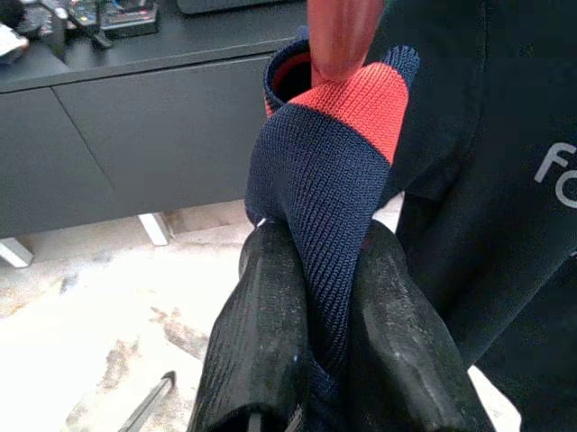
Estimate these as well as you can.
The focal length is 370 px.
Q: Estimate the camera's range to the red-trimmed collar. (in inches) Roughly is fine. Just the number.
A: 3
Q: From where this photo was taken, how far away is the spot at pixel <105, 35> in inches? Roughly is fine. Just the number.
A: 25
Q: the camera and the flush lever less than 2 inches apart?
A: No flush lever visible.
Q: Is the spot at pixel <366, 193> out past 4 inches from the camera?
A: Nope.
